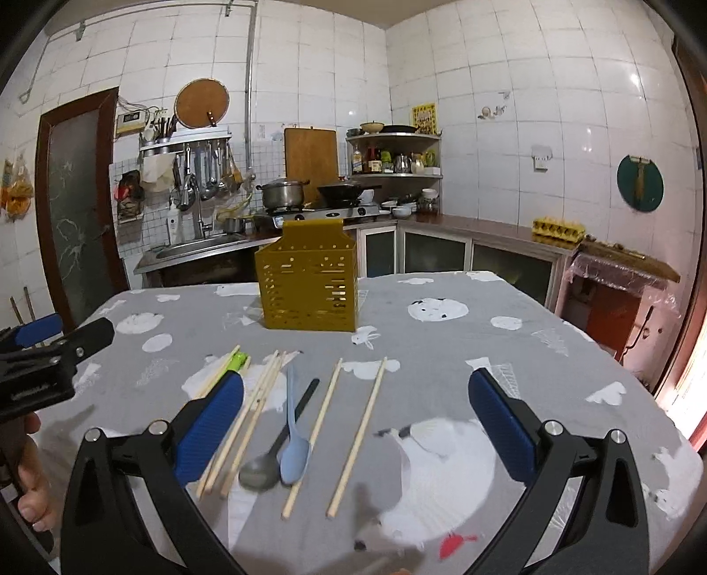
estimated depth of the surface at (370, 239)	166 centimetres
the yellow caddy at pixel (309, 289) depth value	41 centimetres
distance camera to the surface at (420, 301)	52 centimetres
